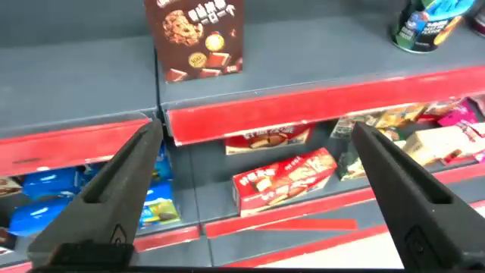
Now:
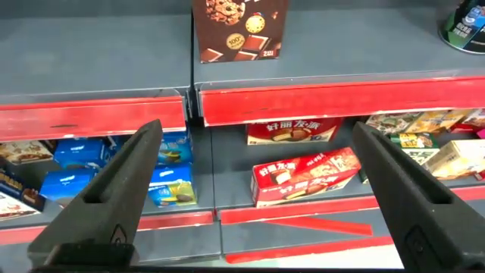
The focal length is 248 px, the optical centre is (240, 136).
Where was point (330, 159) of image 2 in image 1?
[307, 161]
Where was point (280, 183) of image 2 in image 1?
[261, 190]
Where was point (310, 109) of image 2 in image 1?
[277, 118]
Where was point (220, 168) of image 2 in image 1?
[201, 181]
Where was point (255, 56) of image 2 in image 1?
[218, 72]
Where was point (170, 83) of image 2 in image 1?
[136, 106]
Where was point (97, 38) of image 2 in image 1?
[57, 67]
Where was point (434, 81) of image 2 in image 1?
[388, 81]
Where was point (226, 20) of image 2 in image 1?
[186, 41]
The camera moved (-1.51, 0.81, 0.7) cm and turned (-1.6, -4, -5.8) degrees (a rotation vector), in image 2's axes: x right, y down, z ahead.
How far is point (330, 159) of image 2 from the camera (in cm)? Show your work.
Match in image 1: (307, 161)
Lens distortion: small
With the camera's turn undone = (307, 161) rotated by (1.6, 4, 5.8) degrees = (323, 162)
Shift in x = 323 − 330 = -7 px, too small to triangulate
Depth by eye ≈ 58.7 cm
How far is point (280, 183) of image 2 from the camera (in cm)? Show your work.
Match in image 1: (261, 190)
Lens distortion: small
With the camera's turn undone = (261, 190) rotated by (1.6, 4, 5.8) degrees = (273, 186)
Shift in x = 273 − 280 = -7 px, too small to triangulate
Depth by eye ≈ 55.6 cm
